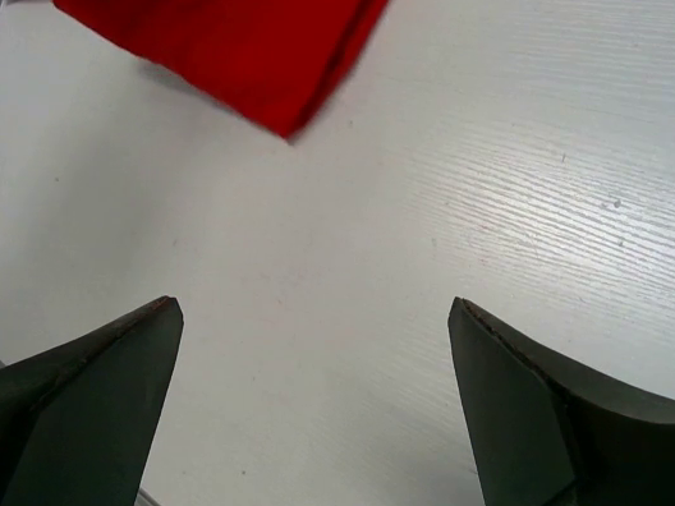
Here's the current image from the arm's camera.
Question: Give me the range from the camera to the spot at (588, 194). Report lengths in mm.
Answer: 291 mm

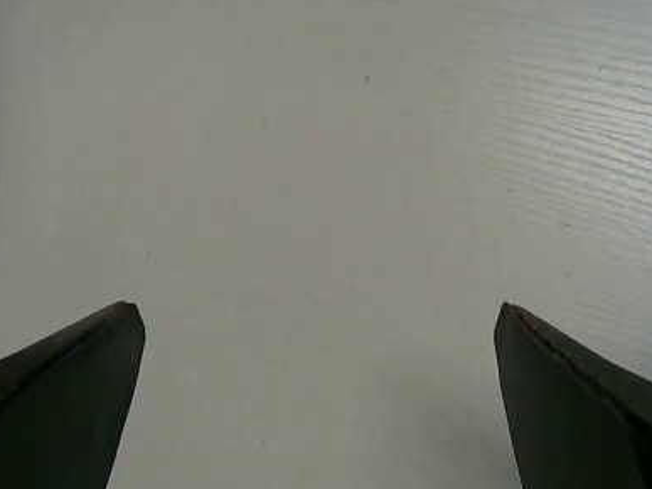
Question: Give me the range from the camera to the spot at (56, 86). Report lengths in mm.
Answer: 501 mm

